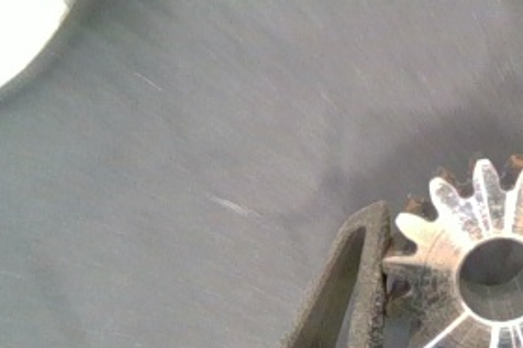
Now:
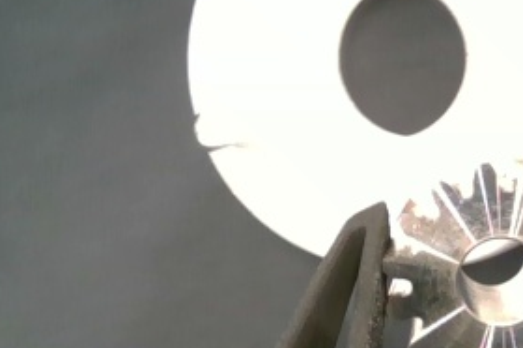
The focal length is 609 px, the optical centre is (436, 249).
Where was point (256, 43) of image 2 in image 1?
out of view
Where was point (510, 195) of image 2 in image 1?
moved
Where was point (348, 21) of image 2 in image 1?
out of view
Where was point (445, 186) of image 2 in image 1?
moved
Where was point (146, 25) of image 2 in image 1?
out of view
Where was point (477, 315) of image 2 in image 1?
moved
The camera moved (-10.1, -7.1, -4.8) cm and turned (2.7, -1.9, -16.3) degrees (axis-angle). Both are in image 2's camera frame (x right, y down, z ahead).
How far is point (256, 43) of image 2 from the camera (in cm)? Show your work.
Match in image 1: out of view, so can't triangulate
Estimated depth ≈ 20.4 cm
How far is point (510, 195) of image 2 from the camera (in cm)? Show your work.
Match in image 1: it moved, so can't triangulate
Estimated depth ≈ 10.4 cm
